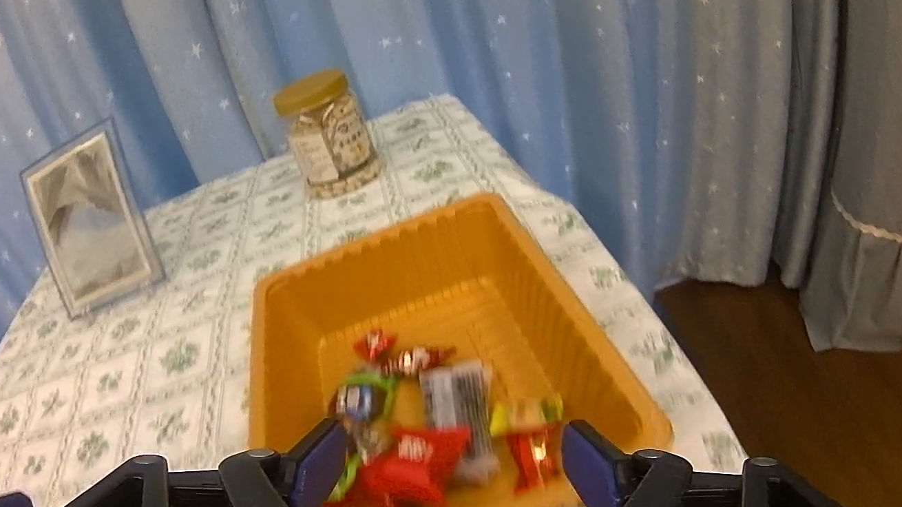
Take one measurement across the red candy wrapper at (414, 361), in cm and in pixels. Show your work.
Real size ≈ 5.5 cm
Opposite edges: (381, 371), (454, 350)
Apparent size = √((454 - 381)² + (371 - 350)²) = 76 px
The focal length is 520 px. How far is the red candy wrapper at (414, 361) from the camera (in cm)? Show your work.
Depth = focal length · real size / apparent size = 520 · 5.5 / 76 = 37.6 cm
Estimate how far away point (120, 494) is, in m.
0.072
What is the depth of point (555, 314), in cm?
31.1
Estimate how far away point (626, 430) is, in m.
0.243
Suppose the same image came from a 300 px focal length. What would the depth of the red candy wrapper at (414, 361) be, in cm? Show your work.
Depth = focal length · real size / apparent size = 300 · 5.5 / 76 = 21.7 cm
